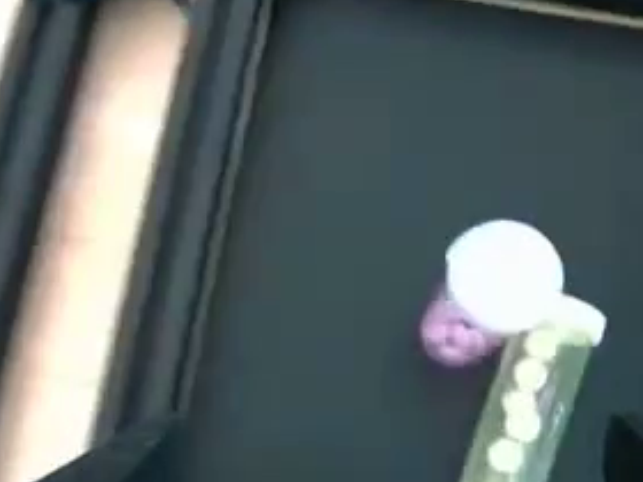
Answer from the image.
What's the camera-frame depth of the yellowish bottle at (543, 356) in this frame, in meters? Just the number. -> 0.217
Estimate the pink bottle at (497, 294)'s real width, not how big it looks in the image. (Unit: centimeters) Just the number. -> 2.5
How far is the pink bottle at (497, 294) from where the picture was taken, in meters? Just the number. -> 0.170
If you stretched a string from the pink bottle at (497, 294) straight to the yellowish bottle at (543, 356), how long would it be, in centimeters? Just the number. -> 5.6
